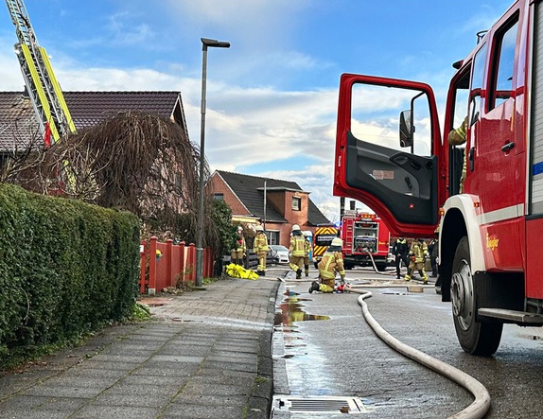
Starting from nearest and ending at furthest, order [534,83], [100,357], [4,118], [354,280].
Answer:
[534,83] < [100,357] < [354,280] < [4,118]

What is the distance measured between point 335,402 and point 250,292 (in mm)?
15145

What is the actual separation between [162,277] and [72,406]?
1356cm

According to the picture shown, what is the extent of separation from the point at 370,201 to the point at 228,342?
7.69ft

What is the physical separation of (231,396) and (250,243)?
179 feet

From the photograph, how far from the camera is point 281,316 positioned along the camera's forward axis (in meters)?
14.3

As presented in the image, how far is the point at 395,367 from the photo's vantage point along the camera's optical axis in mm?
7680

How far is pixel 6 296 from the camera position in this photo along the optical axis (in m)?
6.32

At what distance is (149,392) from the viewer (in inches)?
230

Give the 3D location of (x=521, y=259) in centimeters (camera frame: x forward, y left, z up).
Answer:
(638, -186, -37)

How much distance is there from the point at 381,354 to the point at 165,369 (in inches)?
104

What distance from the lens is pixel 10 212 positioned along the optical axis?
6.50m

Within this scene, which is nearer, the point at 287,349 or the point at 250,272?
the point at 287,349

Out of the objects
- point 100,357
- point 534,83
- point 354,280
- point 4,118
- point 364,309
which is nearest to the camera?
point 534,83

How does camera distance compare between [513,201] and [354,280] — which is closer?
[513,201]

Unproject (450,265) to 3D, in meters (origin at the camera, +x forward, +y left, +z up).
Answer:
(8.50, -1.76, -0.55)

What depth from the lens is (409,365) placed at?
773 cm

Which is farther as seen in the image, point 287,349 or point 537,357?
point 287,349

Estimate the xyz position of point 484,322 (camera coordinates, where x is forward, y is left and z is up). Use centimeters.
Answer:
(766, -189, -101)

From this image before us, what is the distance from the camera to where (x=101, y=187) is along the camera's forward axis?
2051 centimetres

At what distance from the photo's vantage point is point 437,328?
11241mm

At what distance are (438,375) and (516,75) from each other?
246 cm

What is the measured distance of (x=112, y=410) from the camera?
518cm
